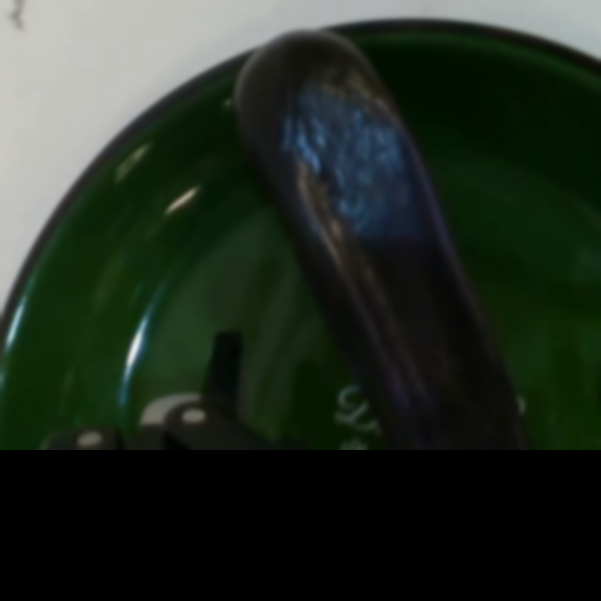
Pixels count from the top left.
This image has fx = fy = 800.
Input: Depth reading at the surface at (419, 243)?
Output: About 0.192 metres.
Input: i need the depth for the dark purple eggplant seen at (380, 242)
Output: 0.190 metres from the camera.
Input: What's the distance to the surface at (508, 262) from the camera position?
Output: Maybe 0.242 metres.
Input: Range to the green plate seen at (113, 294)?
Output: Estimated at 0.253 metres.
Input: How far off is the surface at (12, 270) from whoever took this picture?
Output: About 0.270 metres.
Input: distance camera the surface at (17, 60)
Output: I'd estimate 0.288 metres.
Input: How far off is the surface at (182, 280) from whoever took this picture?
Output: It's 0.255 metres away.
